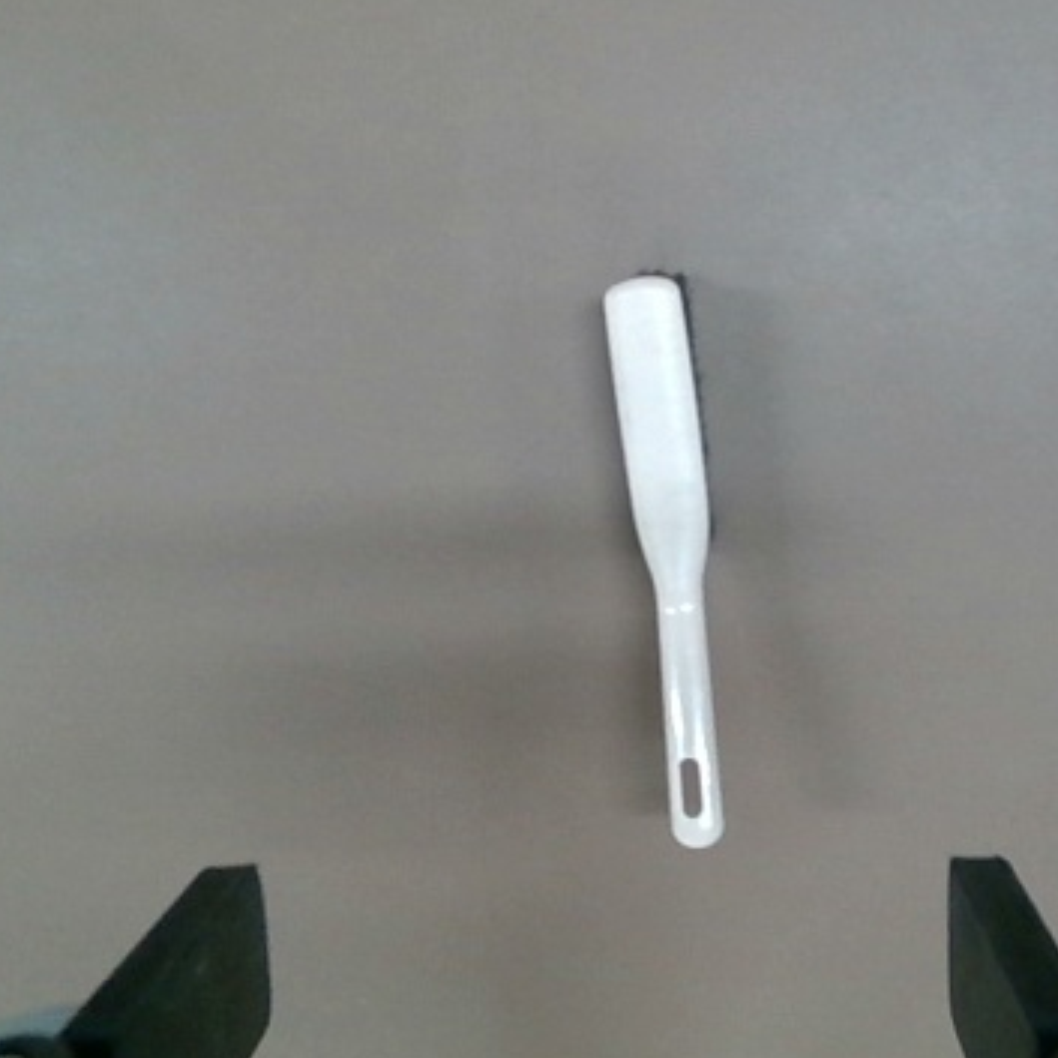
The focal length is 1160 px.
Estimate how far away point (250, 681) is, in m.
0.652
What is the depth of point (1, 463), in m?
0.650
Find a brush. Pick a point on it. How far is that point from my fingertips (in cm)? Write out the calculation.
Where the fingertips would meet: pixel (608, 879), depth ≈ 16.4 cm
Brush: pixel (663, 484), depth ≈ 57.9 cm
Forward = object depth − fingertip depth = 57.9 − 16.4 = 41.5 cm
Right of the fingertips ≈ 0.1 cm
Down from the fingertips ≈ -4.6 cm
Straight-line distance = √(forward² + right² + down²) = √(41.5² + 0.1² + (-4.6)²) = 41.8 cm
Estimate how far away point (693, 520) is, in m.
0.586
